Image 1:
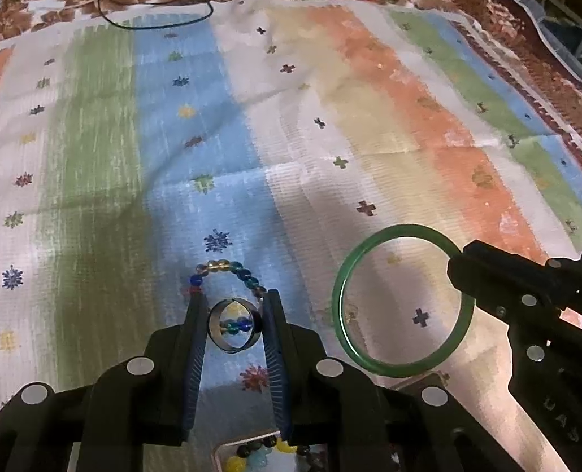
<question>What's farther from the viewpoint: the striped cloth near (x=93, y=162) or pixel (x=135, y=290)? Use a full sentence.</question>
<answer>Of the two, the striped cloth near (x=93, y=162) and pixel (x=135, y=290), the farther is the striped cloth near (x=93, y=162).</answer>
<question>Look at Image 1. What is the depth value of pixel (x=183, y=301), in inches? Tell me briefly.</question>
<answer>The distance between the lens and pixel (x=183, y=301) is 10.0 inches.</answer>
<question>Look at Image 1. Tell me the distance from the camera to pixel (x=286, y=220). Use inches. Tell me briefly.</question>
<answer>Pixel (x=286, y=220) is at a depth of 12.0 inches.</answer>
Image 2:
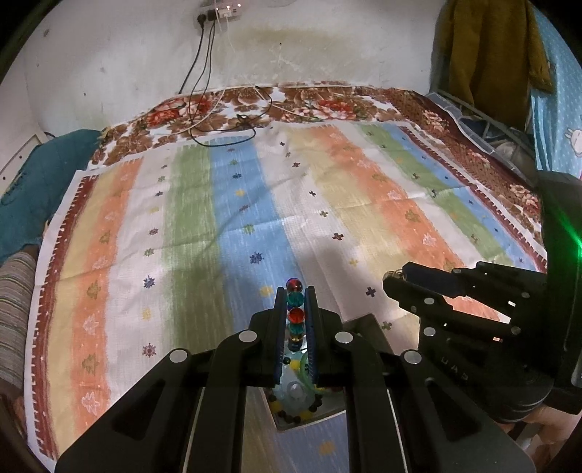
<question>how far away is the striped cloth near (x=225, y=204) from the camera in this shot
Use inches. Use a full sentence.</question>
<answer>The striped cloth near (x=225, y=204) lies at roughly 16.7 inches from the camera.</answer>
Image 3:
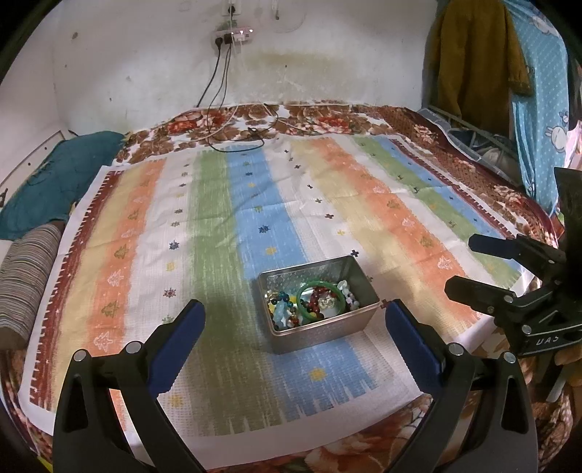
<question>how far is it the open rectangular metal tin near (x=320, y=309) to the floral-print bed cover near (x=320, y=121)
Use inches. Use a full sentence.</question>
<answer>The segment joining the open rectangular metal tin near (x=320, y=309) and the floral-print bed cover near (x=320, y=121) has a length of 34.0 inches.</answer>
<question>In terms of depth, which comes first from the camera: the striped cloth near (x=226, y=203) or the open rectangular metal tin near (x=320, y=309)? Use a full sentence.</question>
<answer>Comparing the striped cloth near (x=226, y=203) and the open rectangular metal tin near (x=320, y=309), the smaller distance from the camera belongs to the open rectangular metal tin.</answer>
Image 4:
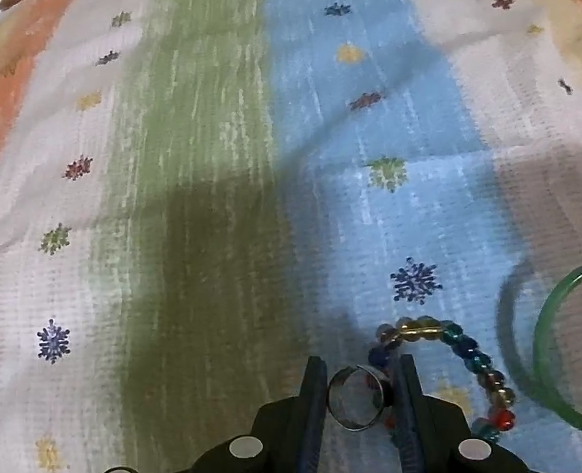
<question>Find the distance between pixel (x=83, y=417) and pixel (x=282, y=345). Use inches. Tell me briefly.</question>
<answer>The distance from pixel (x=83, y=417) to pixel (x=282, y=345) is 4.1 inches.</answer>
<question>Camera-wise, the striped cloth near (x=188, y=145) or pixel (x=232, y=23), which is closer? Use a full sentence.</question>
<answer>Of the striped cloth near (x=188, y=145) and pixel (x=232, y=23), nearest the camera position is the striped cloth near (x=188, y=145).</answer>
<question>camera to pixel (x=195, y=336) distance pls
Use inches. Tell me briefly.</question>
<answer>The depth of pixel (x=195, y=336) is 7.3 inches.</answer>
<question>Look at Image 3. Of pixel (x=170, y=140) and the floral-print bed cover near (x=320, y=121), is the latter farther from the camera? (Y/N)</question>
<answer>Y.</answer>
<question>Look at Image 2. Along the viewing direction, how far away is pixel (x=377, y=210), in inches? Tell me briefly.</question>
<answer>Pixel (x=377, y=210) sits 16.9 inches from the camera.</answer>
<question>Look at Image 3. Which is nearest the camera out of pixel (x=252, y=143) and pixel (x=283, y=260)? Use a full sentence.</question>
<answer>Of pixel (x=252, y=143) and pixel (x=283, y=260), nearest the camera position is pixel (x=283, y=260).</answer>
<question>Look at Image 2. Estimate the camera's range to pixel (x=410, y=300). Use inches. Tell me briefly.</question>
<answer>The depth of pixel (x=410, y=300) is 5.3 inches.</answer>
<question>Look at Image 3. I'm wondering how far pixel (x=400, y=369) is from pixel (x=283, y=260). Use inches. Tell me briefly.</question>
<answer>distance from pixel (x=283, y=260) to pixel (x=400, y=369) is roughly 10.3 inches</answer>
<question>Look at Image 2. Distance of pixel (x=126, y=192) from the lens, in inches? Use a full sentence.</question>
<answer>Relative to the camera, pixel (x=126, y=192) sits at a depth of 17.3 inches.</answer>
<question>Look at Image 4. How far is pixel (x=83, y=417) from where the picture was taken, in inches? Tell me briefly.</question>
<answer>The camera is separated from pixel (x=83, y=417) by 6.6 inches.</answer>
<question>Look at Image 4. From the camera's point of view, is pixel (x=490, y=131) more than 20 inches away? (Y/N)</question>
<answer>N.</answer>
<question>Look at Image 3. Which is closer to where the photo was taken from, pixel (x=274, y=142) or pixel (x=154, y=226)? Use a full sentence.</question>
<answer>Between pixel (x=274, y=142) and pixel (x=154, y=226), the one closer to the camera is pixel (x=154, y=226).</answer>
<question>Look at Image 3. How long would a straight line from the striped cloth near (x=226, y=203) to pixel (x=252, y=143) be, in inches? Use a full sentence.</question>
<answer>Going straight from the striped cloth near (x=226, y=203) to pixel (x=252, y=143) covers 14.7 inches.</answer>
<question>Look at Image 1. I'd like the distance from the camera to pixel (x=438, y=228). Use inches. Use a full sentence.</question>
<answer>Relative to the camera, pixel (x=438, y=228) sits at a depth of 13.1 inches.</answer>
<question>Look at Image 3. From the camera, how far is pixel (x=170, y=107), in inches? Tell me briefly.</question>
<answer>Pixel (x=170, y=107) has a depth from the camera of 31.0 inches.</answer>
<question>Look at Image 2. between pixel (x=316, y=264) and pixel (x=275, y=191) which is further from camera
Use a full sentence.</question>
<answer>Of pixel (x=316, y=264) and pixel (x=275, y=191), the more remote from the camera is pixel (x=275, y=191).</answer>
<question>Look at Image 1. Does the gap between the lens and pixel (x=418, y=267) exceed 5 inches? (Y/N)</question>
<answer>Y.</answer>
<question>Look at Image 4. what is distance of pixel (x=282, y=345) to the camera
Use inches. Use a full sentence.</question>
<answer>Seen from the camera, pixel (x=282, y=345) lies at a depth of 7.0 inches.</answer>
